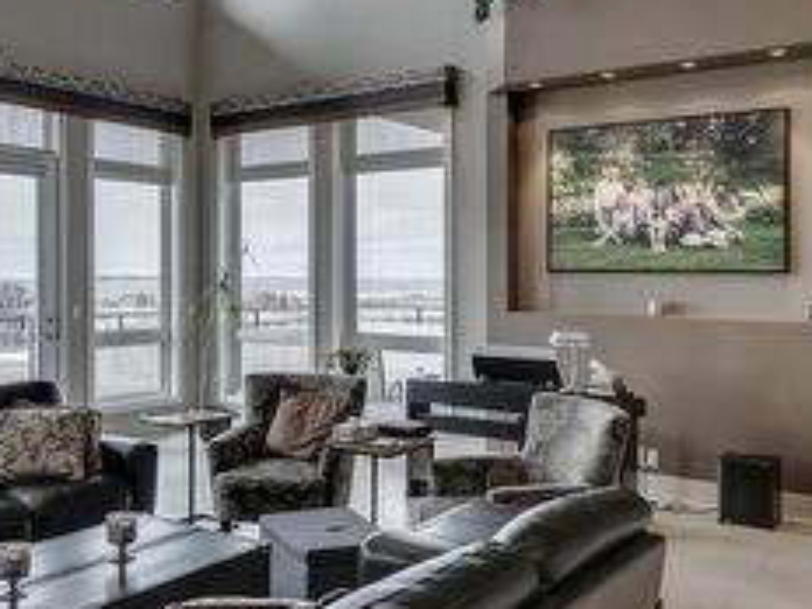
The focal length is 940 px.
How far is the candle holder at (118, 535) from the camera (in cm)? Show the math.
Edges: (121, 511), (121, 566)
Actual span ~ 18.2 cm
Span in the image = 566 - 511 = 55 px
Depth = focal length * actual span / span in the image = 940 * 18.2 / 55 = 311.1 cm
